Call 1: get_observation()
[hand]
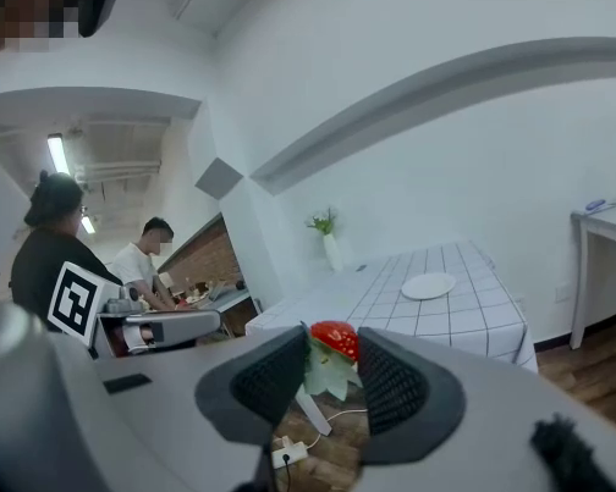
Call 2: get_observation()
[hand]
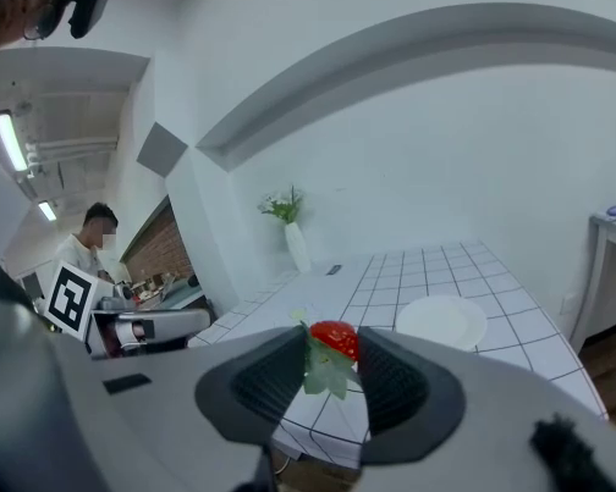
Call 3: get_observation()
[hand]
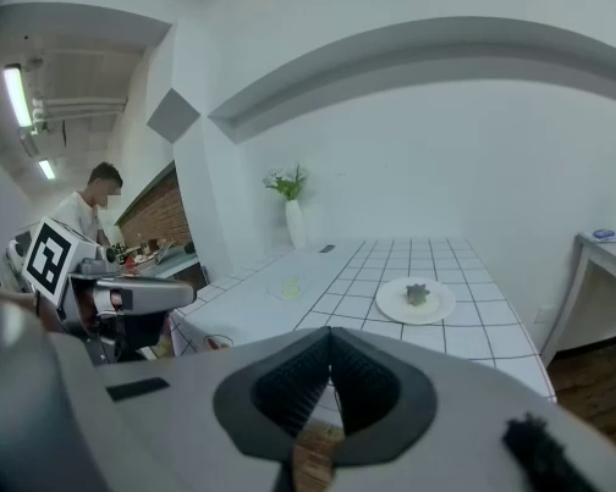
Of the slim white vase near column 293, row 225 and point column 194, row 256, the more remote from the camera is point column 194, row 256.
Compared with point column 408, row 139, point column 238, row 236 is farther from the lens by 41.5cm.
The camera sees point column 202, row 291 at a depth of 54.8cm.
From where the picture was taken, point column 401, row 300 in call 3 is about 32.7cm away.
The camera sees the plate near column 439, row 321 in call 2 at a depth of 26.0cm.
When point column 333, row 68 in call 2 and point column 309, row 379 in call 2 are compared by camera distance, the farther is point column 333, row 68 in call 2.
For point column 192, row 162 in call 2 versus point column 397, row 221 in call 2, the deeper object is point column 192, row 162 in call 2.
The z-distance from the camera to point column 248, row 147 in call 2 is 77.1cm.
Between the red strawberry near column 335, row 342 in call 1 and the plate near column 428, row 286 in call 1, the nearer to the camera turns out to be the red strawberry.
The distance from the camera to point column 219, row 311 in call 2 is 101.2cm.
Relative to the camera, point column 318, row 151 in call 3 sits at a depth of 68.1cm.
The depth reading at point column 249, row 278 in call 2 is 91.6cm.
